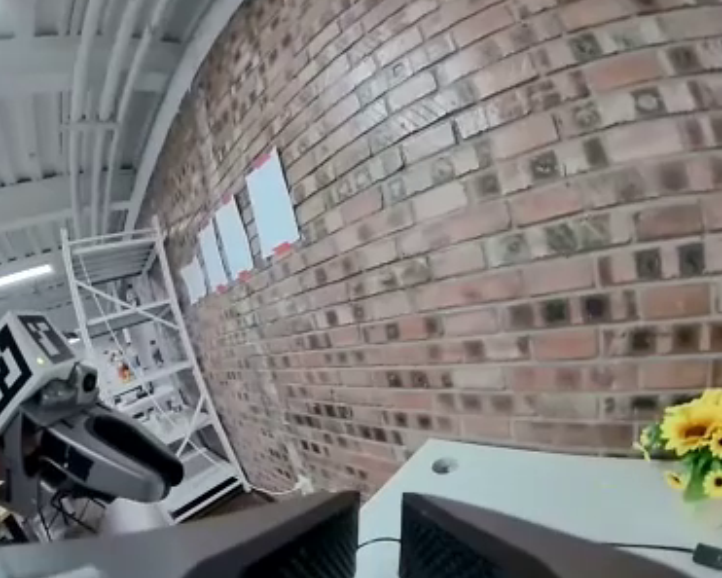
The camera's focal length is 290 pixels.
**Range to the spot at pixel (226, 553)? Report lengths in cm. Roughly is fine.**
I'd estimate 5 cm.

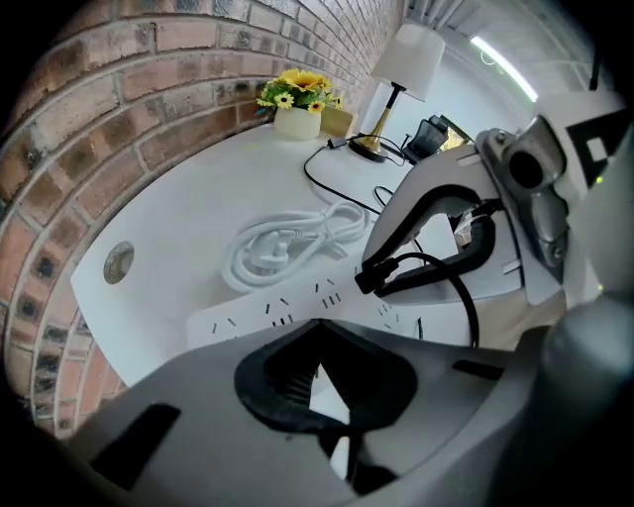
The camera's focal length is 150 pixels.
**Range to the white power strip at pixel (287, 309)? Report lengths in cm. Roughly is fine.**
I'd estimate 11 cm.

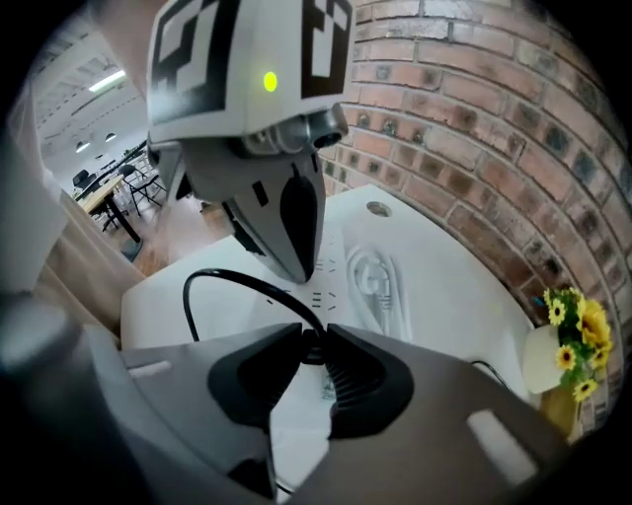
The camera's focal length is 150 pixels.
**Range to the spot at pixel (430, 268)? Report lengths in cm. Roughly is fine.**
I'd estimate 21 cm.

